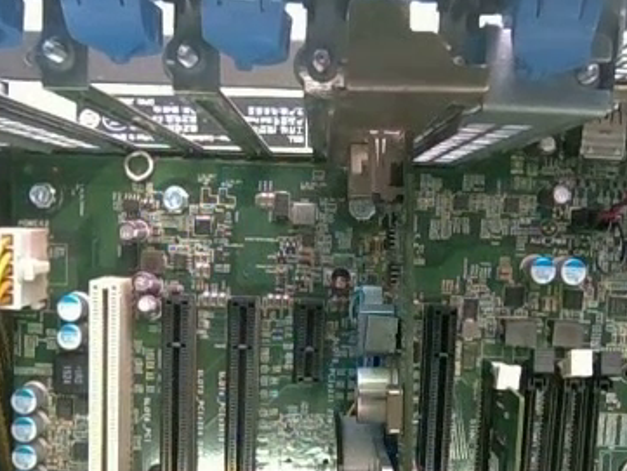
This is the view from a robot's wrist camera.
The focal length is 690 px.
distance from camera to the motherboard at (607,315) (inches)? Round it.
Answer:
8 inches
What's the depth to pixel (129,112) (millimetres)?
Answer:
137 millimetres
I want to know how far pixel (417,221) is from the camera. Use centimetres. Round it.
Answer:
22 centimetres
